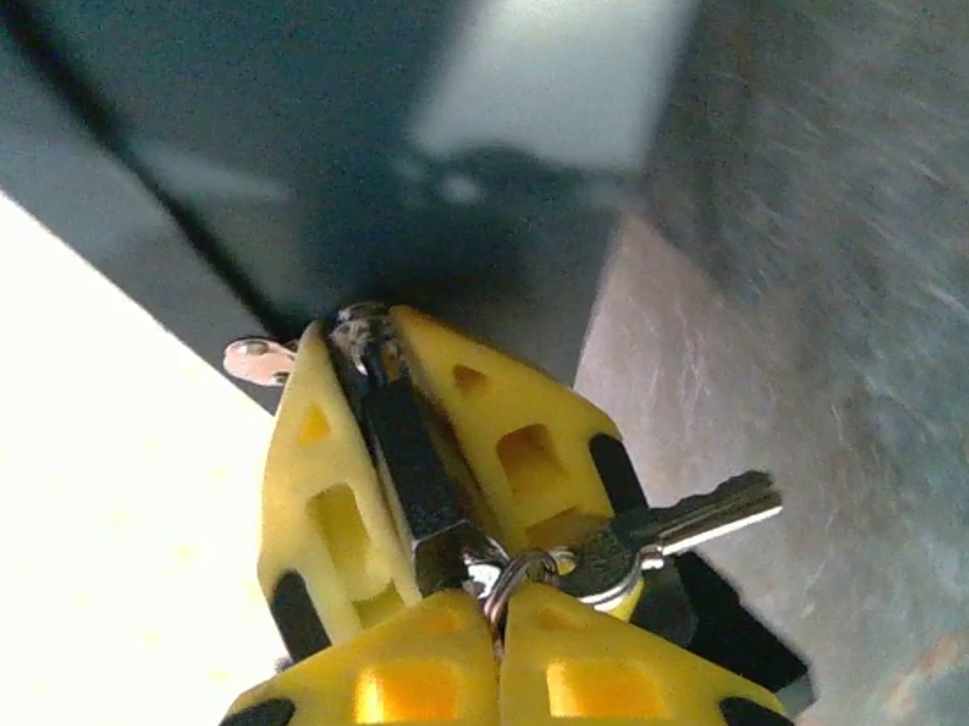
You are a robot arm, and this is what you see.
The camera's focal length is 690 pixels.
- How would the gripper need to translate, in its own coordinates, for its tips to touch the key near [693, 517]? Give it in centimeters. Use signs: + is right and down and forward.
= 2.8, -0.8, 1.2
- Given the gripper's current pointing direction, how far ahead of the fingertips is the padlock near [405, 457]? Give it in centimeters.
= 0.9
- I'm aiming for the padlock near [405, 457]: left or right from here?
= left
